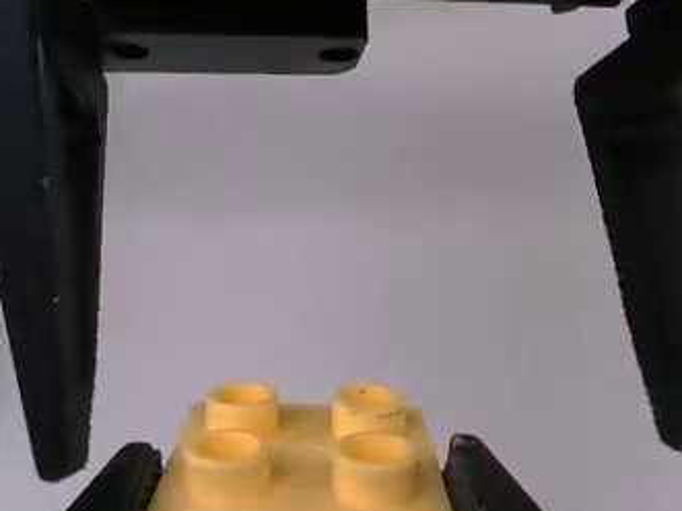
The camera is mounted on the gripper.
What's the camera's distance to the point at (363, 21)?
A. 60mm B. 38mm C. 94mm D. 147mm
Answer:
D. 147mm
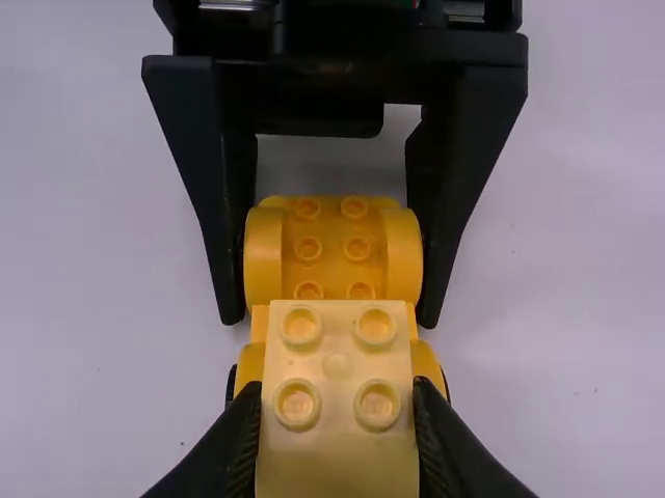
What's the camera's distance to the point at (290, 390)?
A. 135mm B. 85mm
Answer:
B. 85mm
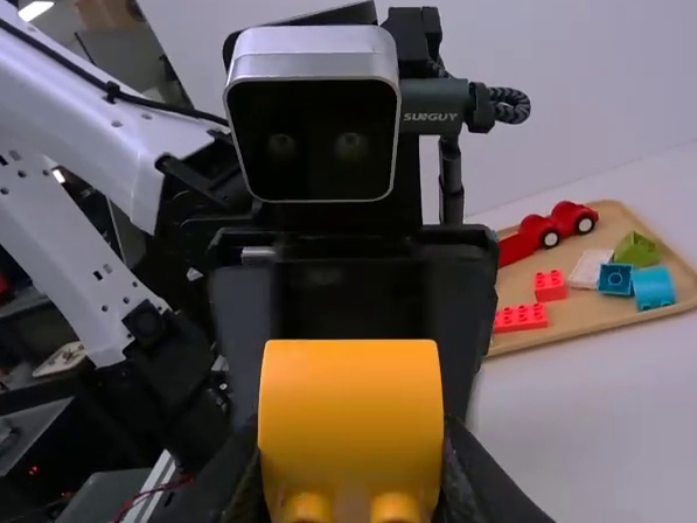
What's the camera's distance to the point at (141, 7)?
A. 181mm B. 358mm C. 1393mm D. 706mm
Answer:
D. 706mm
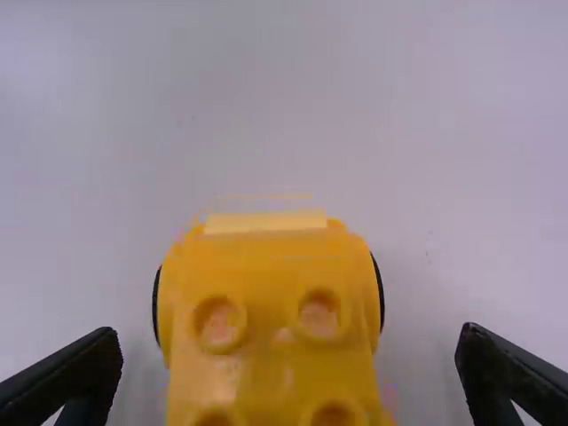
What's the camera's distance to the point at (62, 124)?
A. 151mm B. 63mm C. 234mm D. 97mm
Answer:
A. 151mm
